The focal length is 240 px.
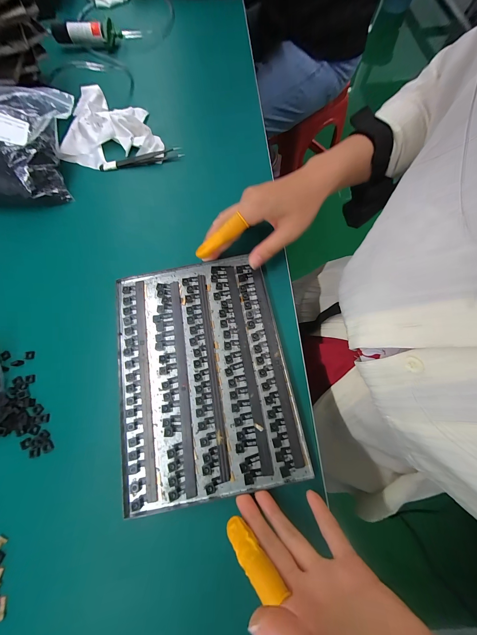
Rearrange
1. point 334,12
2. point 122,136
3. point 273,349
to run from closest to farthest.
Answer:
point 273,349 → point 122,136 → point 334,12

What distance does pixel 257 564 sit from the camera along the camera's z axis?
0.17 meters

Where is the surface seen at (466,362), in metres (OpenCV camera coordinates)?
(0.138, 0.028, 0.143)

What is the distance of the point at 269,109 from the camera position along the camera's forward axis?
701 millimetres

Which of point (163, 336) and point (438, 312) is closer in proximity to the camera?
point (438, 312)

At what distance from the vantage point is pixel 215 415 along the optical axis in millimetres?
244

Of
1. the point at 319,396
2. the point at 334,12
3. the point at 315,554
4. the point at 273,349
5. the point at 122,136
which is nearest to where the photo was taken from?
the point at 315,554

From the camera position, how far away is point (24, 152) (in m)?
0.30

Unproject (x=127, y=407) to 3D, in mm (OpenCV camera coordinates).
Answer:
(-117, 95, 247)

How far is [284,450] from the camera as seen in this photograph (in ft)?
0.76

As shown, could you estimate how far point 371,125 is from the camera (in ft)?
0.85

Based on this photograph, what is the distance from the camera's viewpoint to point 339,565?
16.8 centimetres

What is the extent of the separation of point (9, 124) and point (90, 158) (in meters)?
0.09

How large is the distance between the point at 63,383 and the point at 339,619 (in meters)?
0.39

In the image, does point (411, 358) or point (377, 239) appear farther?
point (377, 239)

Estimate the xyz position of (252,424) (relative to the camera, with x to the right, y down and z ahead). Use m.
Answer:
(0.015, 0.110, 0.240)

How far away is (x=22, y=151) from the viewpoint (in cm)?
29.9

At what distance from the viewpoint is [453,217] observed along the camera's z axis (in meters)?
0.15

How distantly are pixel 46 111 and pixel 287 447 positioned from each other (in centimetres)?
52.1

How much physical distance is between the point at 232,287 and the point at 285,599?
25.9cm

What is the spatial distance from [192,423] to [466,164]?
0.29 meters

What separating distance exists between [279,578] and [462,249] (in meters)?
0.24

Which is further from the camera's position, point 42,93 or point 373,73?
point 373,73
